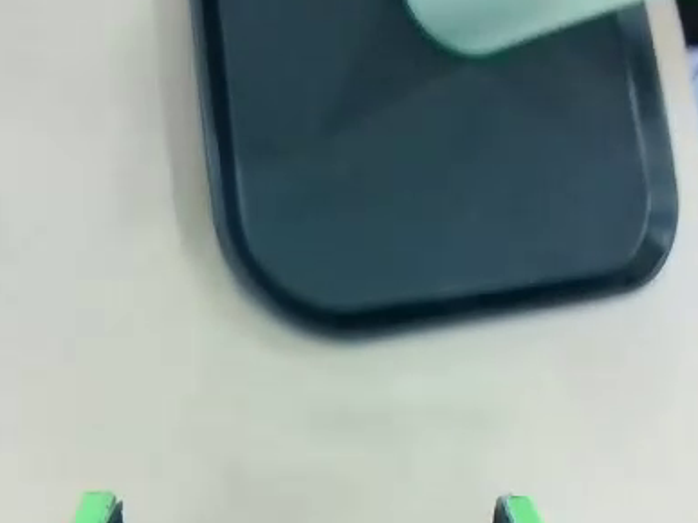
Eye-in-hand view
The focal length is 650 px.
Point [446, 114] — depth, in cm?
30.7

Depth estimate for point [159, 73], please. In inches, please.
10.3

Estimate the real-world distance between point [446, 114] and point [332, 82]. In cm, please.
5.9

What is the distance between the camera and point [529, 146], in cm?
32.6

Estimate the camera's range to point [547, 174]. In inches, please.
13.0

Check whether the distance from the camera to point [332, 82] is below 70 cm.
Yes.

